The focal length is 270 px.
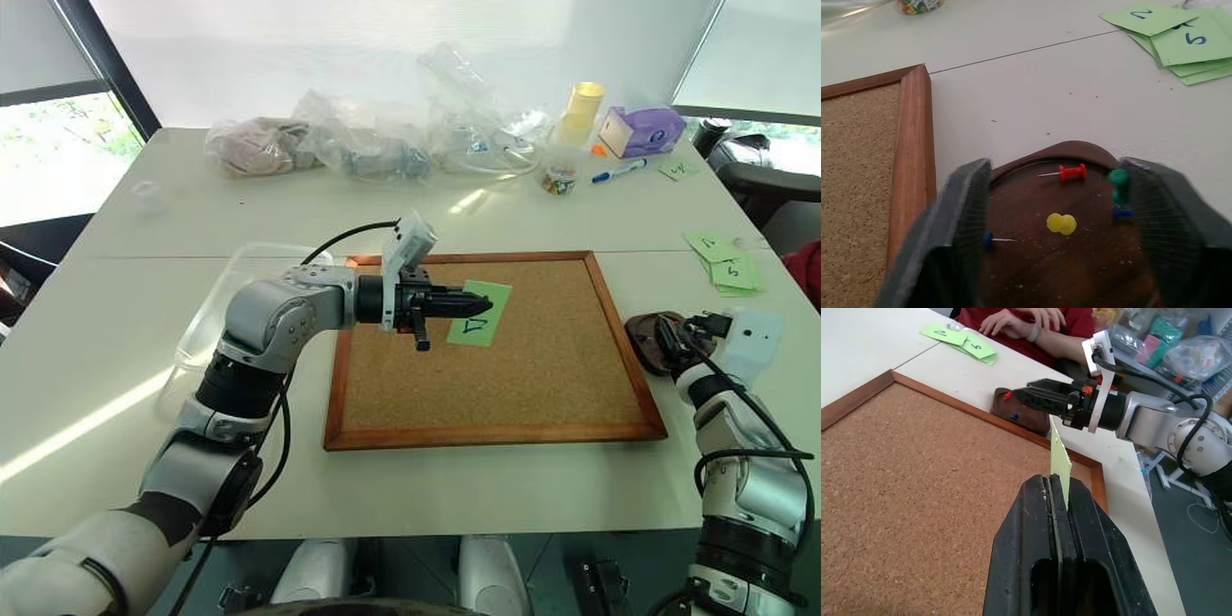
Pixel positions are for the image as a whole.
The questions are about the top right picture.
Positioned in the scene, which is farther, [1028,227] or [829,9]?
[829,9]

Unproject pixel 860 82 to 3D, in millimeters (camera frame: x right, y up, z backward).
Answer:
(-141, 61, -224)

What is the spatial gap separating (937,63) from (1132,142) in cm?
18.9

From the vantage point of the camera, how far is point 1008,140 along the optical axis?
0.582 feet

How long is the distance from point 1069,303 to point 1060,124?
11.0 cm

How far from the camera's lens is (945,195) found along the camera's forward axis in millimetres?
71

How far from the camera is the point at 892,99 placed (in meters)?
0.21

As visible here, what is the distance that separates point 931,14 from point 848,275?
328mm

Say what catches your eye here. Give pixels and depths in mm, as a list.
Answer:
- dark brown tray (1037,263): 120 mm

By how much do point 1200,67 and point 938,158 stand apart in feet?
0.68

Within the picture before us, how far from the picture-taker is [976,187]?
0.263 feet

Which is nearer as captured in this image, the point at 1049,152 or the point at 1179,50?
the point at 1049,152

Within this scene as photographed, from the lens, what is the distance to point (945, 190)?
2.86 inches

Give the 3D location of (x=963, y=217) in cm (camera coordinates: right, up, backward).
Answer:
(-1.6, -1.6, -6.6)

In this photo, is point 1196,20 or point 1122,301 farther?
point 1196,20

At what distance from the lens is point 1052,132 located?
0.585 feet

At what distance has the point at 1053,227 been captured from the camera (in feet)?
0.42

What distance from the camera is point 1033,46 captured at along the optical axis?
0.854 ft
